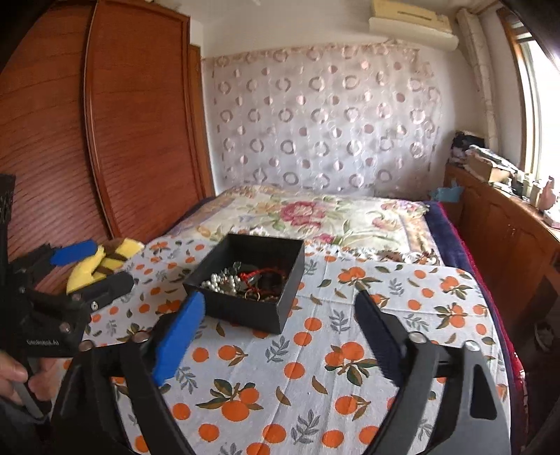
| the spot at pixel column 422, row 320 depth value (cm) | 22 |
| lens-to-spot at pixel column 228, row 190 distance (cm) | 147 |
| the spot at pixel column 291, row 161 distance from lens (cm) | 204 |
